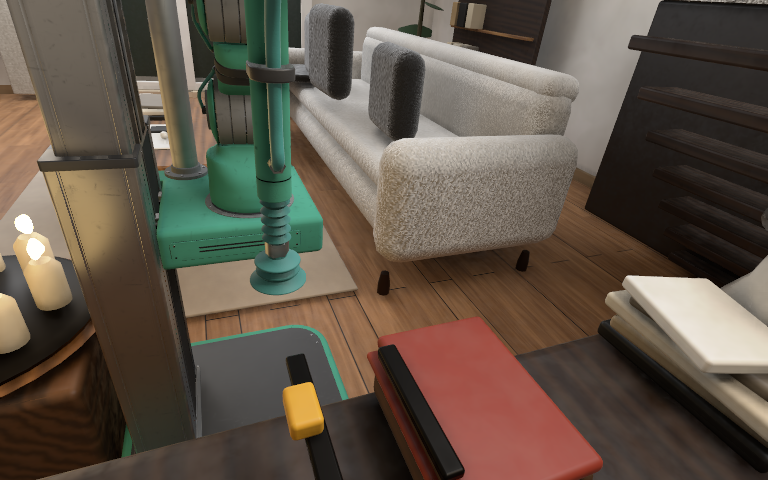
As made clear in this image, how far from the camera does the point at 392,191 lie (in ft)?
5.247

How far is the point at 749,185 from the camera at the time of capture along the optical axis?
2.118 m

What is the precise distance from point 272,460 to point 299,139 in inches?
146.63

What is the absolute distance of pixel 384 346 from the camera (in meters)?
0.476

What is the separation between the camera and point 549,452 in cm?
39.3

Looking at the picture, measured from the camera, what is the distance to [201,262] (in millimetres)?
766

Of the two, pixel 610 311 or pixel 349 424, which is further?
pixel 610 311

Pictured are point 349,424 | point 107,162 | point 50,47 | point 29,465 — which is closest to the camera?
point 349,424

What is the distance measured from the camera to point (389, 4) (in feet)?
17.406

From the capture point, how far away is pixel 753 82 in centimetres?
205.6

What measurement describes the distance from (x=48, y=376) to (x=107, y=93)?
0.656m

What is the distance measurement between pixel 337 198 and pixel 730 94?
7.435 feet

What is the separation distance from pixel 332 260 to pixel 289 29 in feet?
12.927

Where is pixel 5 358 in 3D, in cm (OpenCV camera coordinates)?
(-76.5, 24.0, 84.7)

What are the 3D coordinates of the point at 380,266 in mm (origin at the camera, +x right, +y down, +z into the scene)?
(-18, 139, 2193)

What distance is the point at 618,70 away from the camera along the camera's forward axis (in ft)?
10.493

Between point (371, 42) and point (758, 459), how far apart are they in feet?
12.069

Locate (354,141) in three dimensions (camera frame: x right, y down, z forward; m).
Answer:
(-0.158, -0.528, 2.245)

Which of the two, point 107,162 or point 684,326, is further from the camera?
point 107,162

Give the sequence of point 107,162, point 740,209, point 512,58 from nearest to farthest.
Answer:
point 107,162
point 740,209
point 512,58

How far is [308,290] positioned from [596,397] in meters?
1.490

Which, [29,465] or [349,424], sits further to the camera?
[29,465]

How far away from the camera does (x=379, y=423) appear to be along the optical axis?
20.27 inches
